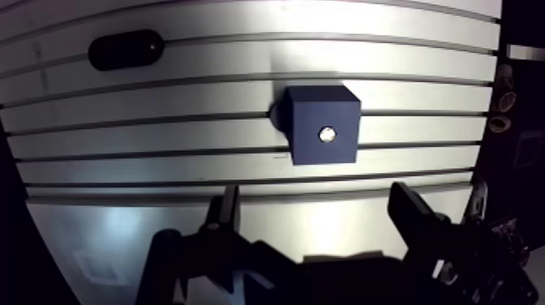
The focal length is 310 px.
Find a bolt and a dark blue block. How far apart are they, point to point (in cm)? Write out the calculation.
Bolt: at (328, 134), depth ≈ 33.3 cm
Dark blue block: at (308, 109), depth ≈ 32.2 cm
Offset across the image ≈ 3.4 cm
Depth offset = 33.3 − 32.2 = 1.1 cm
Straight-line distance = √(offset across the image² + depth offset²) = √(3.4² + 1.1²) = 3.6 cm
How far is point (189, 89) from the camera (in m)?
0.379
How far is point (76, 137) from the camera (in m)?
0.405
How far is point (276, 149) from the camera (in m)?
0.425
